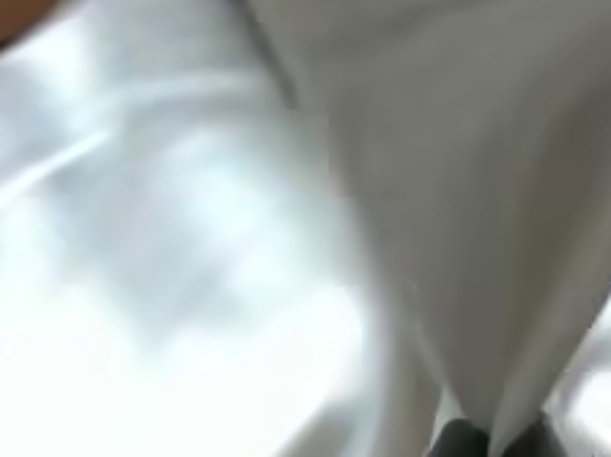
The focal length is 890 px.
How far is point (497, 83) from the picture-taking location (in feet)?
0.41

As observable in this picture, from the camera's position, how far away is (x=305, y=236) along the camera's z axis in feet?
0.48

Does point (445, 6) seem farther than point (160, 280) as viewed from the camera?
No

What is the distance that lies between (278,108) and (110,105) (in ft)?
0.09

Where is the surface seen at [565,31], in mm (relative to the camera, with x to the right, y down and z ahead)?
(36, -28, 119)

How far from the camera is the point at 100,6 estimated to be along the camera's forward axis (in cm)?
14.0

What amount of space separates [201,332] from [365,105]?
0.05 meters

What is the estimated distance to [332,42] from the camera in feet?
0.43

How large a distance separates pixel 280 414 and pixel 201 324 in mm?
21

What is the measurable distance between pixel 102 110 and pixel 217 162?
20mm

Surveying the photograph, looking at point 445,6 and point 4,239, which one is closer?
point 445,6

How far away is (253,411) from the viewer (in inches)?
6.43

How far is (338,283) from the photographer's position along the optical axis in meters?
0.15

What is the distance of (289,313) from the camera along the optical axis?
153mm

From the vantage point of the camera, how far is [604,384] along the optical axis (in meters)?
0.14

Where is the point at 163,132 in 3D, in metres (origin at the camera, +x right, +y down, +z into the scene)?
(-0.021, -0.015, 0.146)

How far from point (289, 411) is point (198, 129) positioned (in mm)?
52

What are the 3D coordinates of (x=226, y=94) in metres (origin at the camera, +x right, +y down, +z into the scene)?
(-0.011, -0.021, 0.140)

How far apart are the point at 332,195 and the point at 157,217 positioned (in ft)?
0.10

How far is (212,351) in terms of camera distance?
160mm
